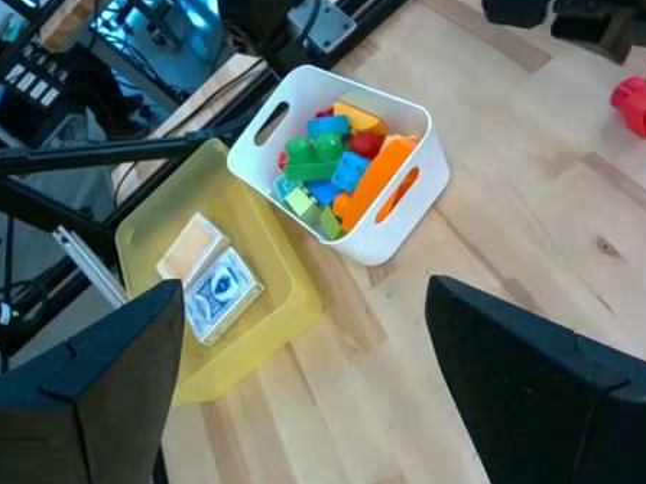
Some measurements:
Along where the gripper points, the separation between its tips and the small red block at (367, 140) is 36 cm.
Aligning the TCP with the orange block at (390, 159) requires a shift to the right.
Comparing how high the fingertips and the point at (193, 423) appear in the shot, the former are higher.
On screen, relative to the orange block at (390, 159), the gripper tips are lower.
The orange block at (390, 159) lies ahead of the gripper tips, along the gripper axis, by 28 cm.
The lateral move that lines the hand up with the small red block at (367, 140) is 8 cm to the right.
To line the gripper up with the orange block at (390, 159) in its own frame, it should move 9 cm to the right and 3 cm down.
